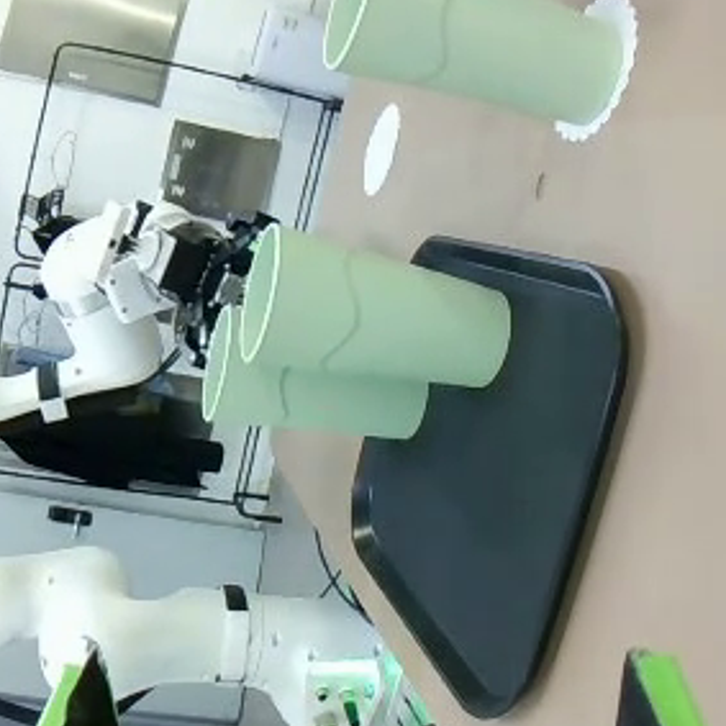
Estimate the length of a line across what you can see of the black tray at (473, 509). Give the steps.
True size ≈ 26.5 cm
Edge pixels: (429, 657), (537, 256)
Size in pixels = √((537 − 429)² + (657 − 256)²) = 415 px
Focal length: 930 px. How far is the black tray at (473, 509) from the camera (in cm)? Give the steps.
Depth = focal length × true size / size in pixels = 930 × 26.5 / 415 = 59.4 cm
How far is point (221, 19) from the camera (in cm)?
402.0
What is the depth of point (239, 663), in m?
1.01
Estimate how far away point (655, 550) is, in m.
0.41
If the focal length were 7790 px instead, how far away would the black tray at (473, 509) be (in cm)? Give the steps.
Depth = focal length × true size / size in pixels = 7790 × 26.5 / 415 = 497.4 cm
